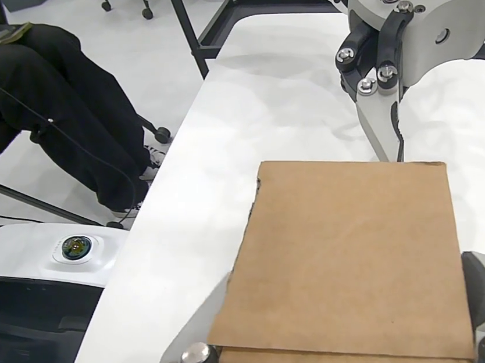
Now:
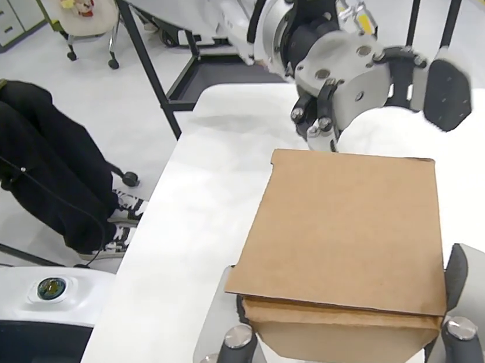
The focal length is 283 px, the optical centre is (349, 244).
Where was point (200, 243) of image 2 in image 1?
[225, 212]
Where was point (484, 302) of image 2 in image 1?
moved
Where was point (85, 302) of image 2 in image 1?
[111, 264]
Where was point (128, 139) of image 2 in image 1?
[161, 94]
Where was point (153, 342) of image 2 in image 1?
[163, 340]
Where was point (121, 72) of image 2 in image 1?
[155, 23]
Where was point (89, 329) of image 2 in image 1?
hidden
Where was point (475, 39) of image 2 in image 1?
out of view
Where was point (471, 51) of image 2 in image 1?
out of view
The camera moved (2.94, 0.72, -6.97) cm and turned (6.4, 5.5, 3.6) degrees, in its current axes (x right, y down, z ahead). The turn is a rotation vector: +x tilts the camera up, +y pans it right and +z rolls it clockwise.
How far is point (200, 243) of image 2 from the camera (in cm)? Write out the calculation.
Same point in image 1: (225, 212)
Lens distortion: small
With the camera's turn undone = (225, 212) rotated by (-6.4, -5.5, -3.6) degrees = (191, 252)
Parallax in x = 191 - 200 = -9 px, too small to triangulate
Depth ≈ 27.6 cm
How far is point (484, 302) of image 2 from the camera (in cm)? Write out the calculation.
Same point in image 1: it moved, so can't triangulate
Depth ≈ 8.5 cm
